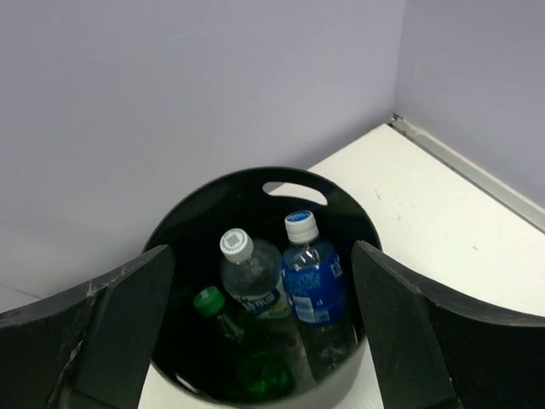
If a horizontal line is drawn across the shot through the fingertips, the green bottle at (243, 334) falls below it.
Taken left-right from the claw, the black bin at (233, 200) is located 3 cm left.
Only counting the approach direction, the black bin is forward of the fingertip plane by 14 cm.
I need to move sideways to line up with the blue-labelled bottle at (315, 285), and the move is 5 cm right.
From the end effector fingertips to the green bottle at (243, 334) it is 26 cm.
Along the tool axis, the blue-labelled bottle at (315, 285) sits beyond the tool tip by 7 cm.
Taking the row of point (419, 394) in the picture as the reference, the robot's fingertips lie above it.
